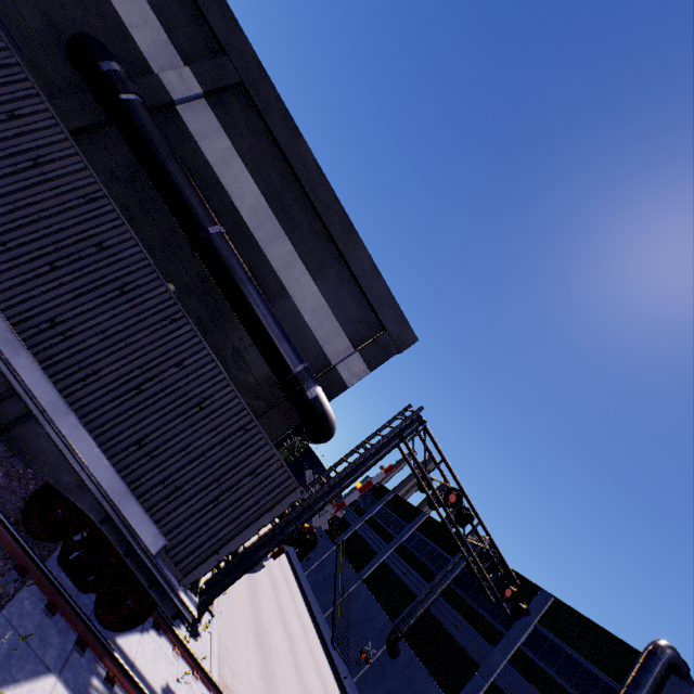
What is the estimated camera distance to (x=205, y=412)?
21.7ft

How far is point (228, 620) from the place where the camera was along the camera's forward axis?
1249cm

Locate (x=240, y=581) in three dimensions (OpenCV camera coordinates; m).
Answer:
(-5.16, 11.34, 16.77)

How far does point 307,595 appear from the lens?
3288 cm

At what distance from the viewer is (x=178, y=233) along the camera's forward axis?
11.1 m

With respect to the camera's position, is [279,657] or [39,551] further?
[279,657]

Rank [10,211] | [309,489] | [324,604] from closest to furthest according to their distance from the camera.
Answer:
[10,211]
[309,489]
[324,604]

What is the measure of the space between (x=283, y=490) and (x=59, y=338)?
4.85 metres

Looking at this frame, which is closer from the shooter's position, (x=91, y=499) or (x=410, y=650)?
(x=91, y=499)

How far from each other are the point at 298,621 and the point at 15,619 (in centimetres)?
2408

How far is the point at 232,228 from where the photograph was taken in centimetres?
1170

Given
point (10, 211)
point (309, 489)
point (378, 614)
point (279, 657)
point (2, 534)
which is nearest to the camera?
point (2, 534)

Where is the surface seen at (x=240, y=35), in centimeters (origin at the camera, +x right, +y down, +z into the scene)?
(-371, -1082, 1204)

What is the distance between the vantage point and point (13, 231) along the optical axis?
5.79m

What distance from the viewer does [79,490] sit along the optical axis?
18.9 feet

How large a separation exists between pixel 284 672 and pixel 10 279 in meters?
17.6

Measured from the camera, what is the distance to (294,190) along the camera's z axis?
1258 centimetres

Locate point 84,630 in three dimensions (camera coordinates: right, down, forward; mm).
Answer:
(-4295, 4632, 5668)

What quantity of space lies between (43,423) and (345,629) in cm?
3614

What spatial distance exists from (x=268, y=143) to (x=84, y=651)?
45.8 feet

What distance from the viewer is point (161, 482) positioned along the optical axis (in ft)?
20.5

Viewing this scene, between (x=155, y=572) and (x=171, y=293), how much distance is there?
4.90 meters

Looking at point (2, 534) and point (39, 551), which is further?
point (39, 551)
